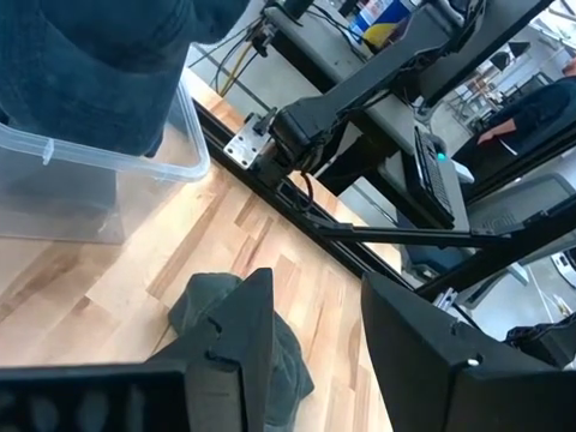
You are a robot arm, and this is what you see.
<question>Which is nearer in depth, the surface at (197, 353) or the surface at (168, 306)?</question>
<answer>the surface at (197, 353)</answer>
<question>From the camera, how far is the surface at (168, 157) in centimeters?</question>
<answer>40.3 centimetres</answer>
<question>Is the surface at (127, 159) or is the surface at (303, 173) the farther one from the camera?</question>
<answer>the surface at (303, 173)</answer>
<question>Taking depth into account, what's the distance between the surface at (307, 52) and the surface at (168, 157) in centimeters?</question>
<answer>57.3 centimetres</answer>
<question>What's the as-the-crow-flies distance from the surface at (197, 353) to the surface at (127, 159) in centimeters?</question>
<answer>28.2 centimetres</answer>
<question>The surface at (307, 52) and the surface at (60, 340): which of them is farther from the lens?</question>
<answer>the surface at (307, 52)</answer>
